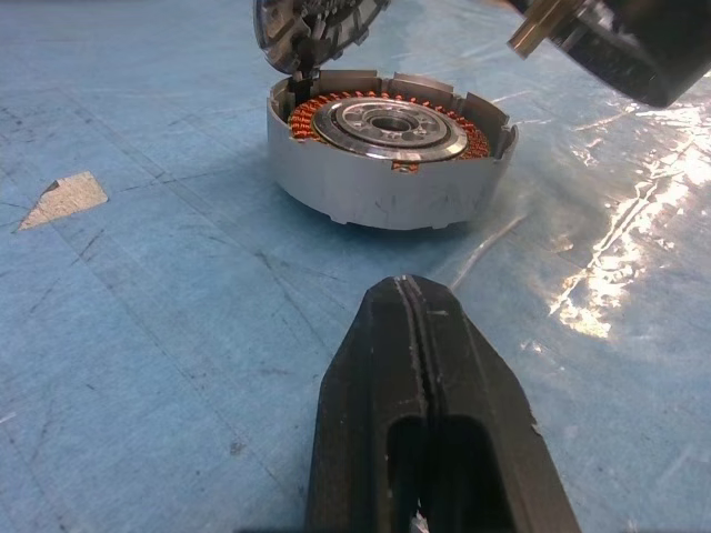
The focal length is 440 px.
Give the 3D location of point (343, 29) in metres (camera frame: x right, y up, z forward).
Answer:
(-0.005, 0.104, 0.188)

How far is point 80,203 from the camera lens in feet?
0.51

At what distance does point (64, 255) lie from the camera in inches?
5.23

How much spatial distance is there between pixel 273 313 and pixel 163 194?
0.07 metres

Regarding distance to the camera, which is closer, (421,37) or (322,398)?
(322,398)

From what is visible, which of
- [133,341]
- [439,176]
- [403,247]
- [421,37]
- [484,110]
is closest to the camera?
[133,341]

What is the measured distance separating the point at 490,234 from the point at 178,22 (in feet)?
1.02

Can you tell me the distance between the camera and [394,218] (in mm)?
142

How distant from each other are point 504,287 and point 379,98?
0.10 metres

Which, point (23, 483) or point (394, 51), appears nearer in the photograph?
point (23, 483)

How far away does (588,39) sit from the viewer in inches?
5.02

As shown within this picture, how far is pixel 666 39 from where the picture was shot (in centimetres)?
11.6

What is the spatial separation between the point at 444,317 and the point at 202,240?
97 mm

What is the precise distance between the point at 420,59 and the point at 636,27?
23.3cm

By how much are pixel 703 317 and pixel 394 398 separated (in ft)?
0.45

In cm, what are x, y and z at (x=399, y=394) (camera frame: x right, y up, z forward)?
(0.6, -1.8, 6.2)

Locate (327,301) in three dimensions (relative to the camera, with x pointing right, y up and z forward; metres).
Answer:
(-0.008, -0.010, 0.130)

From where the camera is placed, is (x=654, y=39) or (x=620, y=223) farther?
(x=620, y=223)

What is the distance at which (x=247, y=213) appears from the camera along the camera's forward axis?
0.525 feet

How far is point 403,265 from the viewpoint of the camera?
5.76 inches

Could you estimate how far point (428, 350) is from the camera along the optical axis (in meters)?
0.07

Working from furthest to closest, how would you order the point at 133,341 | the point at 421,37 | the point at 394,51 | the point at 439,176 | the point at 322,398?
the point at 421,37 > the point at 394,51 > the point at 439,176 > the point at 133,341 > the point at 322,398

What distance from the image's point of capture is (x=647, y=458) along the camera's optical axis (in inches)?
4.02
